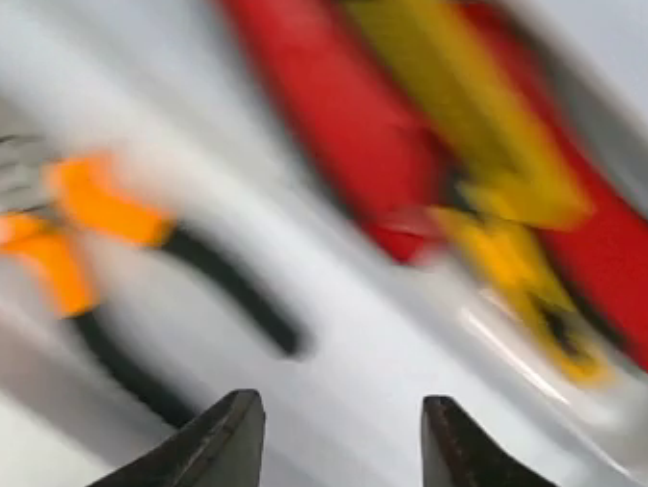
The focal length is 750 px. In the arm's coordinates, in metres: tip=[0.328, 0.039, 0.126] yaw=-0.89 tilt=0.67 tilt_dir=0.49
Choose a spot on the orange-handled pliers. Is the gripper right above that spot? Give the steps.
Orange-handled pliers: pixel (45, 191)
Going straight down, the gripper lands at: (306, 303)
Offset right in the image ~ -0.081 m
Offset up in the image ~ 0.036 m
Image right, in the arm's axes = (cos(yaw), sin(yaw)) = (cos(-0.89), sin(-0.89)) = (0.629, -0.777)
Image up, in the arm's axes = (-sin(yaw), cos(yaw)) = (0.777, 0.629)
Move = offset right * image right + offset up * image up = -0.081 * (0.629, -0.777) + 0.036 * (0.777, 0.629) = (-0.023, 0.086) m
Goal = tip + move = (0.328, 0.039) + (-0.023, 0.086) = (0.305, 0.125) m
Distance to move = sqrt((-0.023)**2 + 0.086**2) = 0.089 m
Lined up (within 0.02 m)? 0.089 >= 0.02, so no
